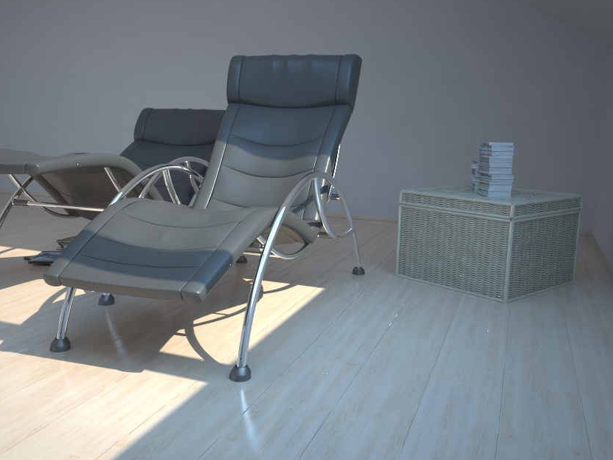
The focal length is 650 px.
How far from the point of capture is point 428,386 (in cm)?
226

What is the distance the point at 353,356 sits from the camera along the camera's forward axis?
2529mm

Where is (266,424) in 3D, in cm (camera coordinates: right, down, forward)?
(-12, 58, 194)

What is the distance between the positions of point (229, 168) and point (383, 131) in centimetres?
271

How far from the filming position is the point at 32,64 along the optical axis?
695 cm

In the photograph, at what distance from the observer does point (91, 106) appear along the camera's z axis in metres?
6.80

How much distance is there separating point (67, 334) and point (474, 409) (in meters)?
1.64

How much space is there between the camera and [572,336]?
2.84 m

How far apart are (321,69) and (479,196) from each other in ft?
3.59

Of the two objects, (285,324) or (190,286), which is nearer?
(190,286)

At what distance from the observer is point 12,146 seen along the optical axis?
23.6 ft

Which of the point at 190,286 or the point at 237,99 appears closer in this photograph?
the point at 190,286

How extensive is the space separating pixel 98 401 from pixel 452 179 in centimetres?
427

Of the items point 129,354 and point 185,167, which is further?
point 185,167

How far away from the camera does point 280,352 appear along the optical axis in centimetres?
255

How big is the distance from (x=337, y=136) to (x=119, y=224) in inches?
51.4

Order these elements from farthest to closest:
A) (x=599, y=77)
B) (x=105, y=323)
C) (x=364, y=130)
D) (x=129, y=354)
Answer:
(x=364, y=130)
(x=599, y=77)
(x=105, y=323)
(x=129, y=354)

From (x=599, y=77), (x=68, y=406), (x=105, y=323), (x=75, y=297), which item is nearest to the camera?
(x=68, y=406)

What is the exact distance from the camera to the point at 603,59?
206 inches

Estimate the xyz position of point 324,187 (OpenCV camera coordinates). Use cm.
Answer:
(9, -21, 325)

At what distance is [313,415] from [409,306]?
4.38 feet

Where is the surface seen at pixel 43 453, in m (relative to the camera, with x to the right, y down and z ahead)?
(-0.70, 0.60, 1.74)

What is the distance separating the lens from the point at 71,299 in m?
2.54
